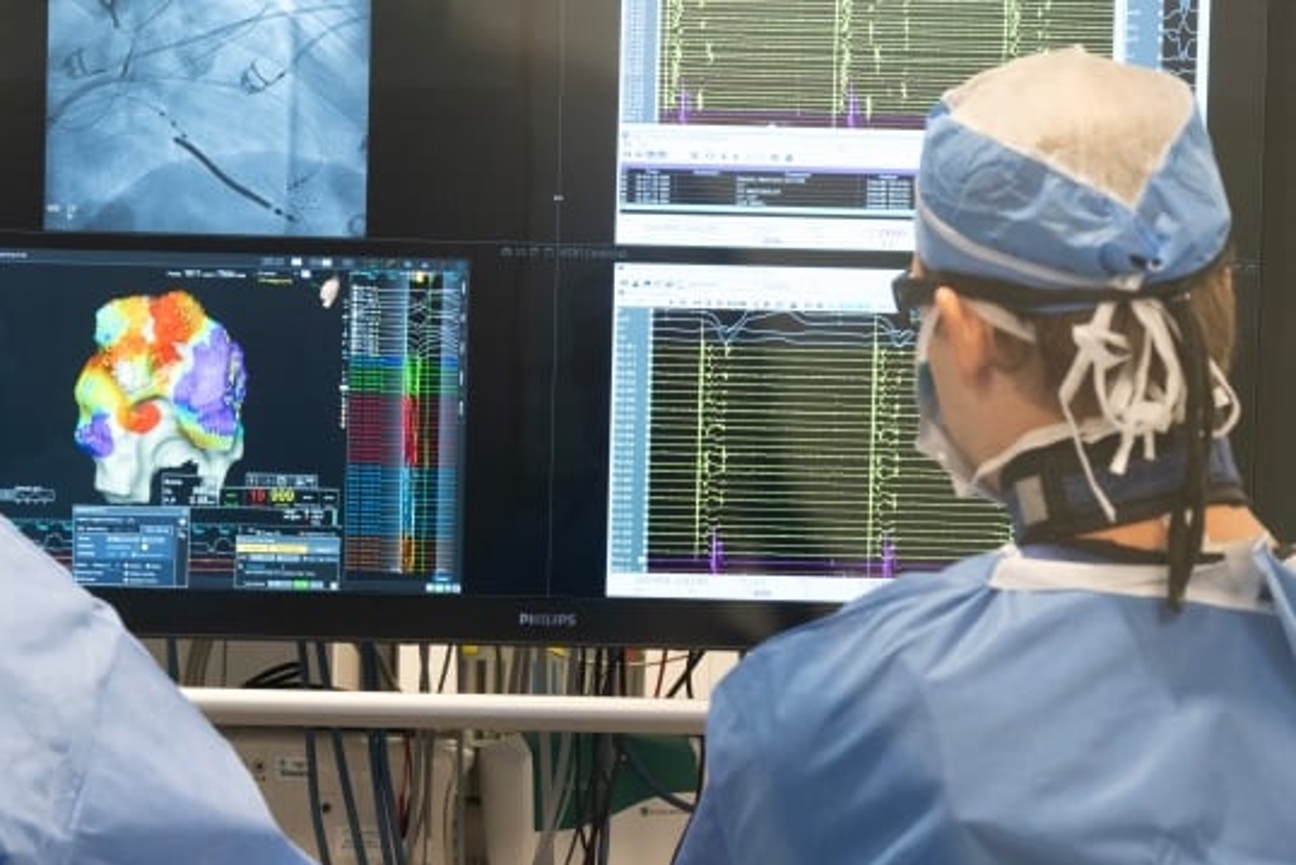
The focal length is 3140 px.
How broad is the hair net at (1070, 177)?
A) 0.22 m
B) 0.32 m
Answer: A)
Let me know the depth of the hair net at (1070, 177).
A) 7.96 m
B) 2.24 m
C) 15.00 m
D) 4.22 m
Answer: B)
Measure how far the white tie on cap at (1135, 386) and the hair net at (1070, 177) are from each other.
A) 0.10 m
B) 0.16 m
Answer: B)
